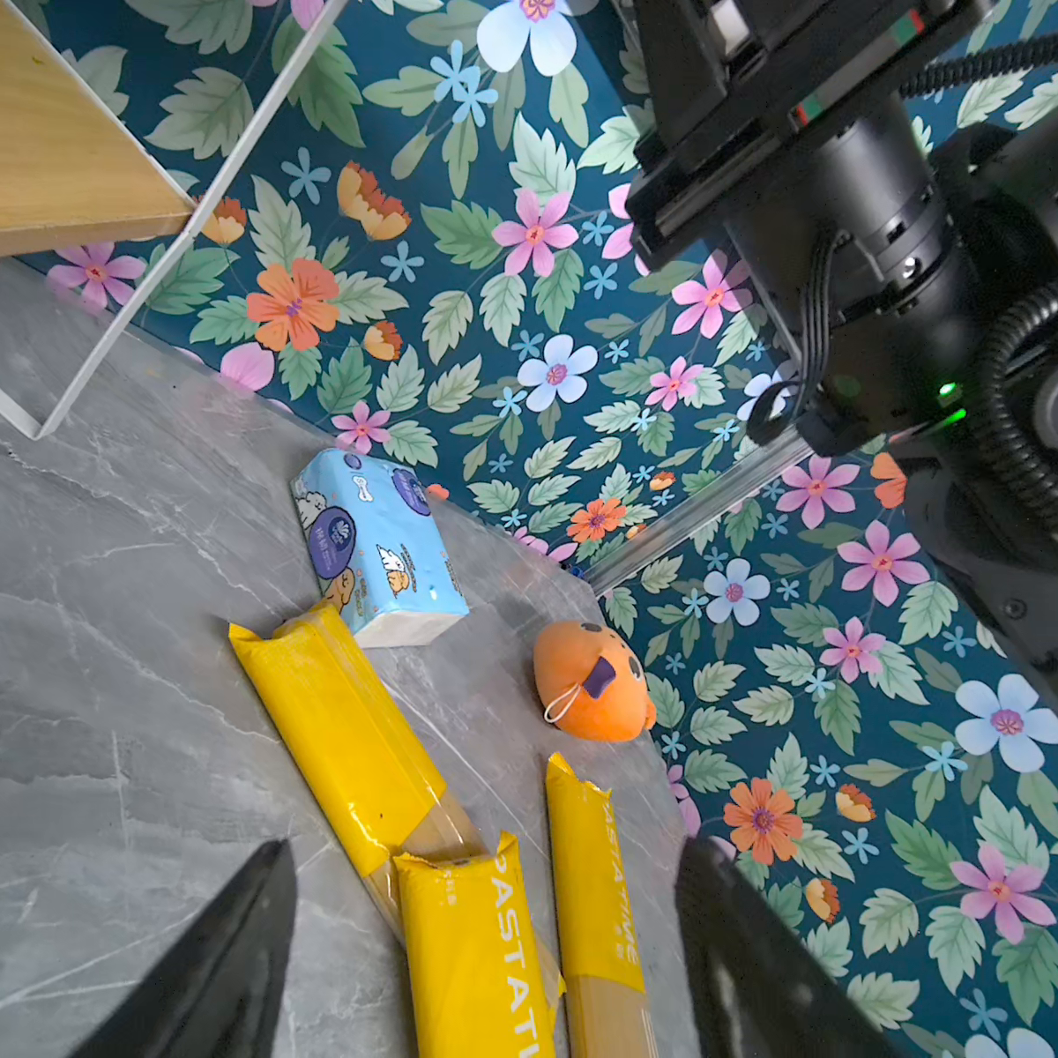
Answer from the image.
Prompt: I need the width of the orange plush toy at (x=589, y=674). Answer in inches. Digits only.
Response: 3.9

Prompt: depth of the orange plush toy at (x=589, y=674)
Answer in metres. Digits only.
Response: 0.531

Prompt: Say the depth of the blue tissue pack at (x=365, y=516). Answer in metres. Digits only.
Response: 0.434

